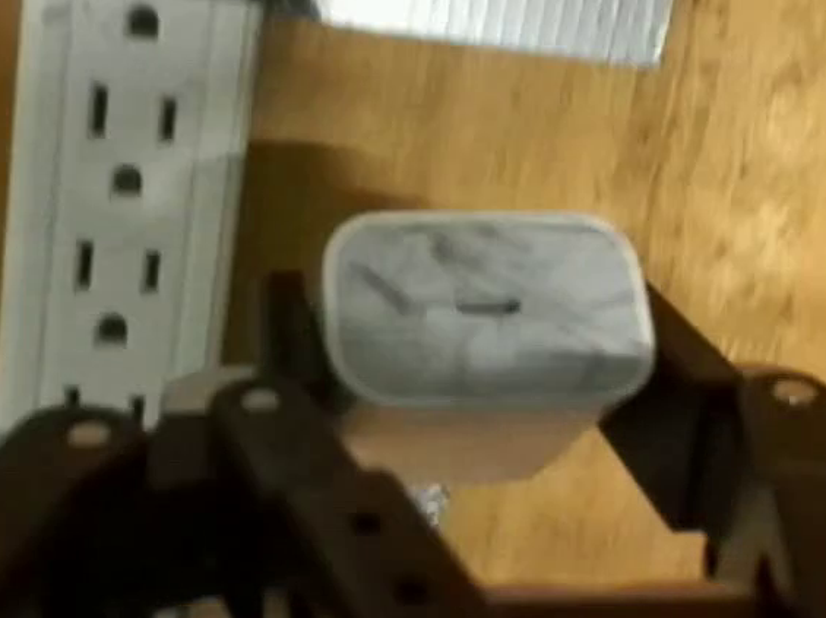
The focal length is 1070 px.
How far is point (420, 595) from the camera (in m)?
0.085
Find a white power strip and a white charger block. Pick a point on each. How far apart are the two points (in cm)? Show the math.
White power strip: at (133, 91), depth ≈ 19.8 cm
White charger block: at (484, 310), depth ≈ 14.4 cm
Gap across the image ≈ 6.8 cm
Depth gap = 19.8 − 14.4 = 5.4 cm
Straight-line distance = √(gap across the image² + depth gap²) = √(6.8² + 5.4²) = 8.7 cm
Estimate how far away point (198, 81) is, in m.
0.199
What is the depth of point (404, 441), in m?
0.152
